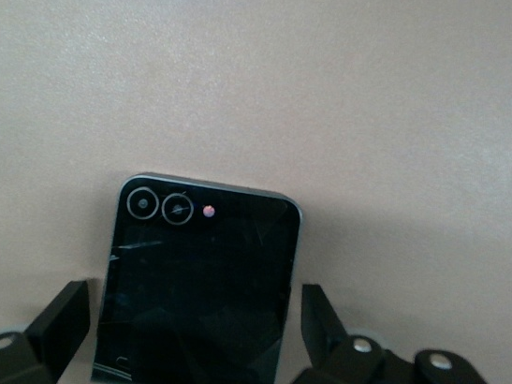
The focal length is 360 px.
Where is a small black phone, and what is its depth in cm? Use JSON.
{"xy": [197, 289], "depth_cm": 14.4}
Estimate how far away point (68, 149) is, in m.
0.154
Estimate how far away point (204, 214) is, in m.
0.143
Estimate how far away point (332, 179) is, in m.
0.157
